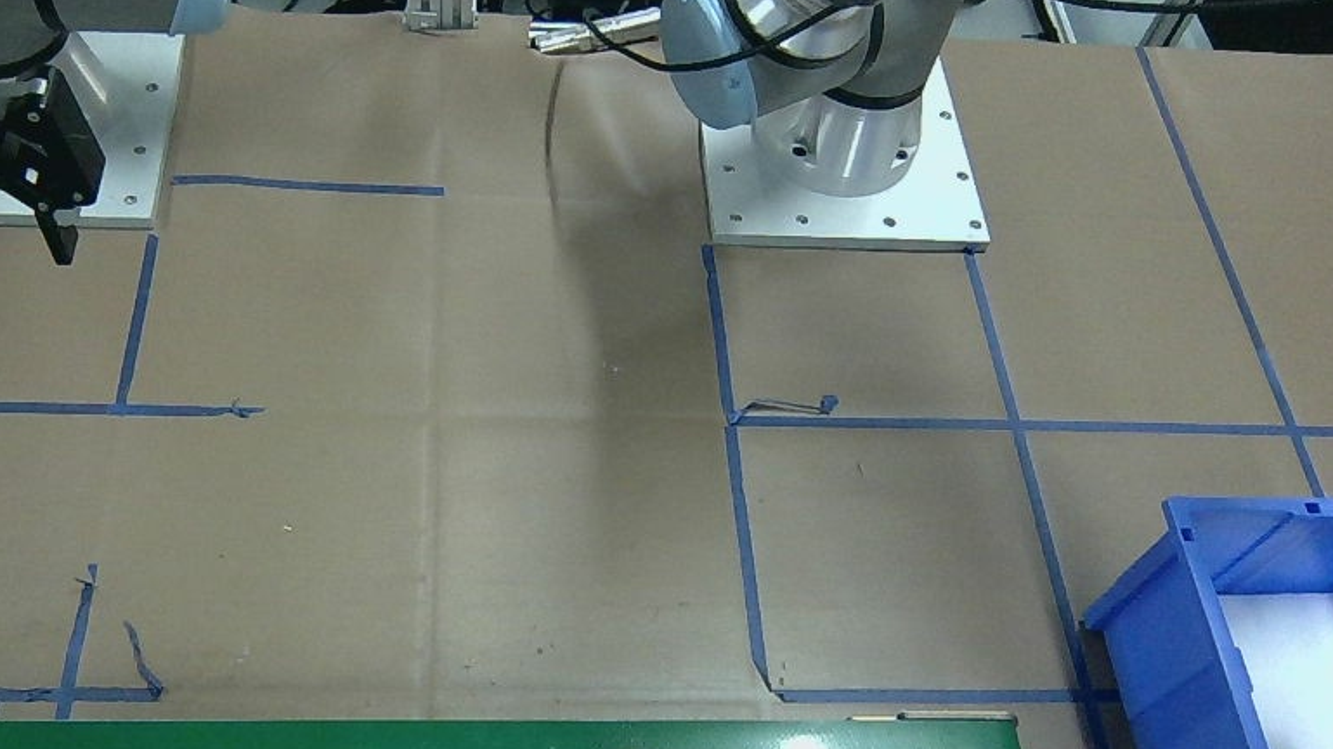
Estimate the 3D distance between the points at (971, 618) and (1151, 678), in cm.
12.7
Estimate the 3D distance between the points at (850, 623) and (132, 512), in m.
0.548
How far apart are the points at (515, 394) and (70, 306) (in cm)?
38.2
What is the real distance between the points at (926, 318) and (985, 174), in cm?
19.3
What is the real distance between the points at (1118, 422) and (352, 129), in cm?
72.4
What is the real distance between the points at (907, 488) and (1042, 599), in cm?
13.1
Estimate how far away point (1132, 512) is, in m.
0.956
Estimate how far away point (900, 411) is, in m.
0.997
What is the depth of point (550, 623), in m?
0.887
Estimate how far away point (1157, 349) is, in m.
1.043
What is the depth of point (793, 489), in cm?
95.4
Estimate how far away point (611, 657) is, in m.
0.873
